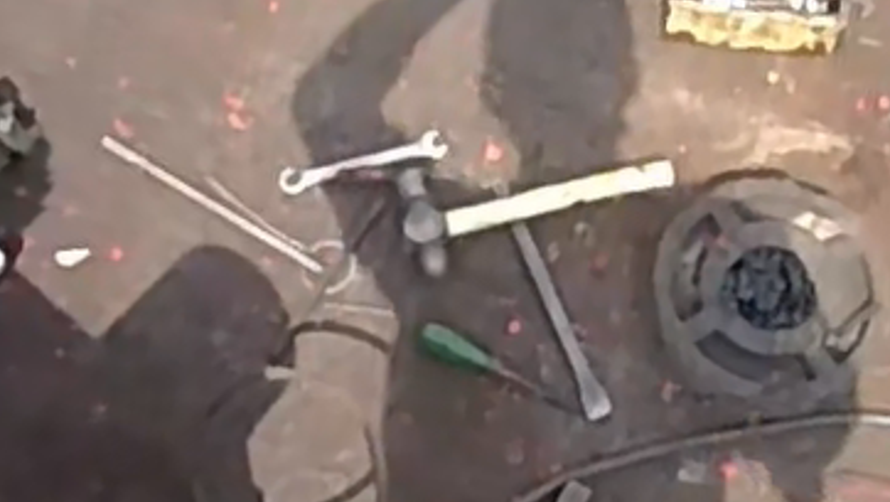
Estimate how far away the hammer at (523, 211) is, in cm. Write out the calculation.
Edge pixels: (412, 250), (663, 158)
Actual size across the view ~ 28.5 cm
Size in the image = sqrt((663 - 412)**2 + (250 - 158)**2) = 267 px
Focal length ~ 1530 px
Distance = focal length * actual size / size in the image = 1530 * 28.5 / 267 = 163.3 cm
